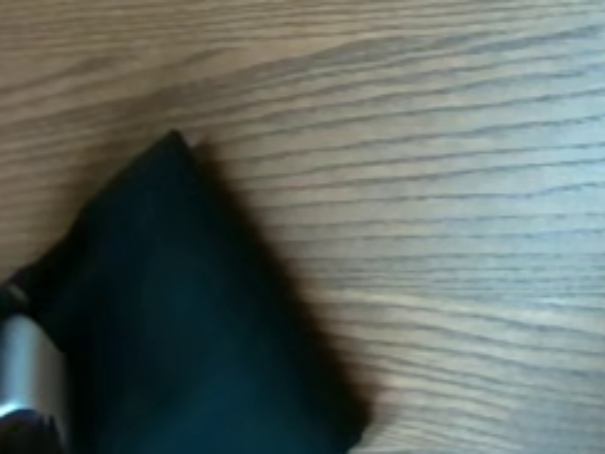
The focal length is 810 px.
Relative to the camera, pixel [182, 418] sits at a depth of 39.3 cm.
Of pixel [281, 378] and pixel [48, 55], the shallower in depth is pixel [281, 378].
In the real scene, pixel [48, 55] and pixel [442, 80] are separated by 23.4 cm, point to point.
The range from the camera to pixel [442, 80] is 36.2 cm.
